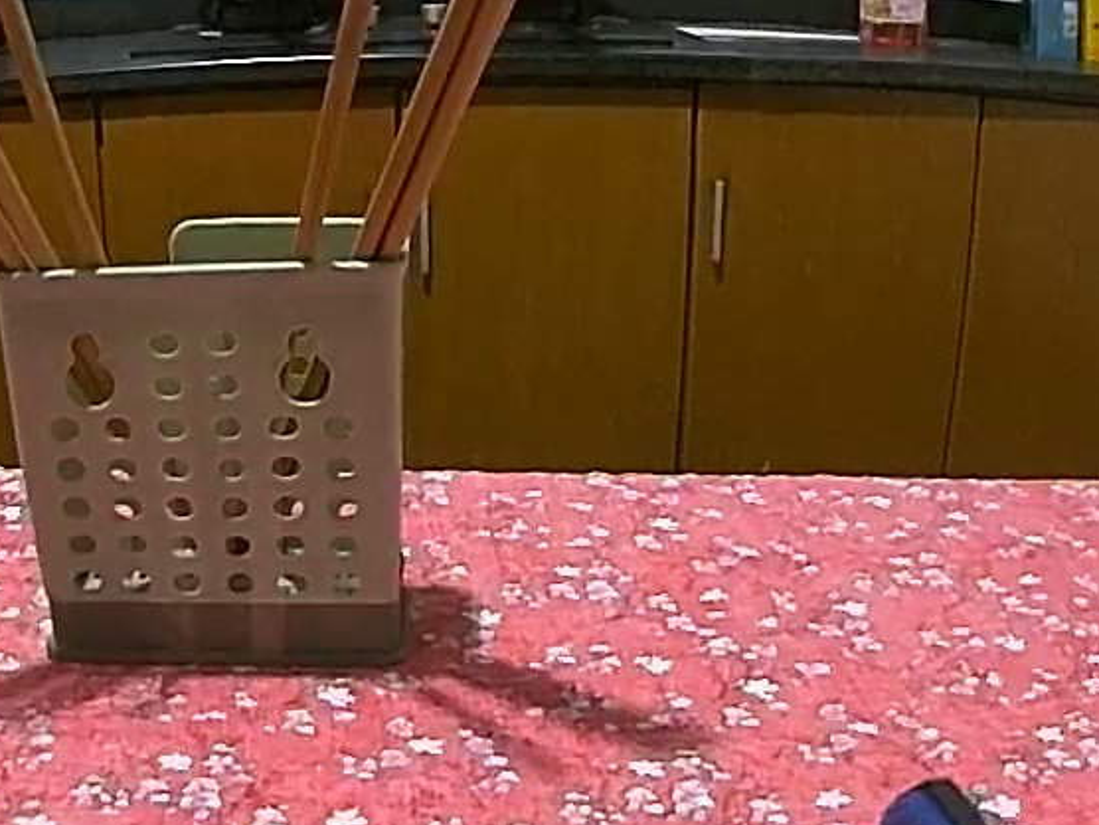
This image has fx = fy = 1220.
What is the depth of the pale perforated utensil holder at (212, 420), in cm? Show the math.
Real size ≈ 12.7 cm
Opposite edges: (24, 466), (399, 462)
Size in the image = √((399 - 24)² + (466 - 462)²) = 375 px
Depth = focal length × real size / size in the image = 1220 × 12.7 / 375 = 41.3 cm
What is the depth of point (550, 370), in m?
1.612
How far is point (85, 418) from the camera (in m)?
0.390
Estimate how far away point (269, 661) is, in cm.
42.5
